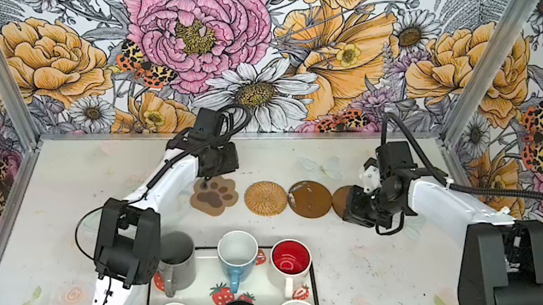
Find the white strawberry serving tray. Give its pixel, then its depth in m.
(262, 286), 0.952 m
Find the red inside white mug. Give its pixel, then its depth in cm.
(291, 258), 95.7 cm
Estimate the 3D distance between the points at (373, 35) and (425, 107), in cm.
30.5
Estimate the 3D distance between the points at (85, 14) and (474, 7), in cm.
88.8
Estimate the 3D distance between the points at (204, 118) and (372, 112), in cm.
57.3
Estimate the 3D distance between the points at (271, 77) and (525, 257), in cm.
73.3
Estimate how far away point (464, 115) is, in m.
1.207
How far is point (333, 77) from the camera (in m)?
1.146
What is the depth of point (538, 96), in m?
0.947
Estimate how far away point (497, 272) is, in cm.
52.4
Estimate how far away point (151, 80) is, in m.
1.145
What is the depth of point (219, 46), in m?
1.071
